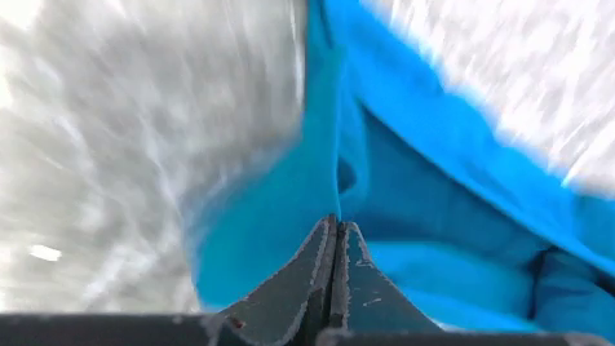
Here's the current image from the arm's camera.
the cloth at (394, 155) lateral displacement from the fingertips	27 mm right
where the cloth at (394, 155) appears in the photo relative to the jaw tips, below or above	above
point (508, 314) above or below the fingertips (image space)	below
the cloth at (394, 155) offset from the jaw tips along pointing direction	142 mm
